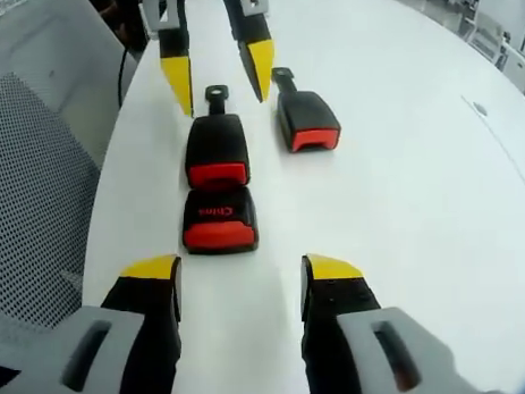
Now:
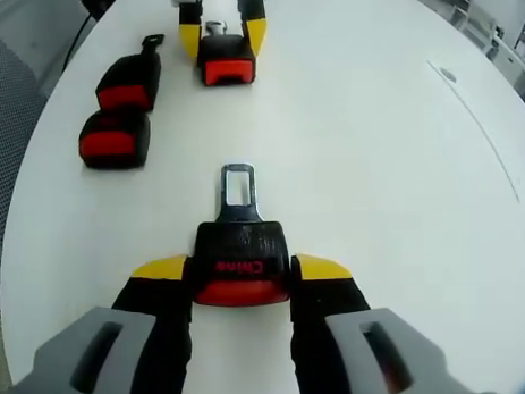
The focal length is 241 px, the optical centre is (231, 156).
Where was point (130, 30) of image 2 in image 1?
hidden
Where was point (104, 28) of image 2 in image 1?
[153, 72]
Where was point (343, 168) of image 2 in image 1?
[421, 229]
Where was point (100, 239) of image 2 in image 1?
[224, 330]
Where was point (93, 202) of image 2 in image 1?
[207, 293]
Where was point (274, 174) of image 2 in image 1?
[375, 245]
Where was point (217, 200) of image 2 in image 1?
hidden
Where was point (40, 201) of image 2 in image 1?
hidden
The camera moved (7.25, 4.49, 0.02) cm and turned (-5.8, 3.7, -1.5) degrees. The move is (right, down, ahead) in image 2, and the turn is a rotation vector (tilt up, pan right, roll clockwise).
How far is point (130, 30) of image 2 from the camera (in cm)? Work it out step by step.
Match in image 1: hidden, so can't triangulate
Depth by eye ~ 31.3 cm
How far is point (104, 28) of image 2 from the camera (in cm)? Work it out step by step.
Match in image 1: (153, 72)
Lens distortion: too large to triangulate
Depth by eye ~ 32.3 cm
